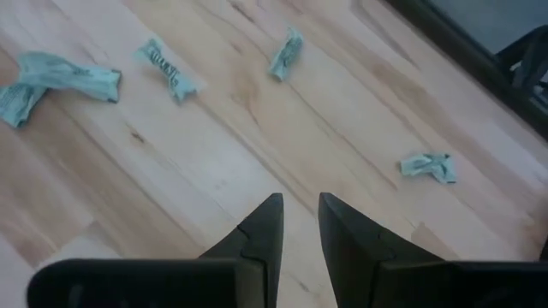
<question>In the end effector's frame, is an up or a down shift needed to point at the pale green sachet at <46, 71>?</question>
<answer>up</answer>
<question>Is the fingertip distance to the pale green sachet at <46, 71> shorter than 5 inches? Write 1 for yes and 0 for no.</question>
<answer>0</answer>
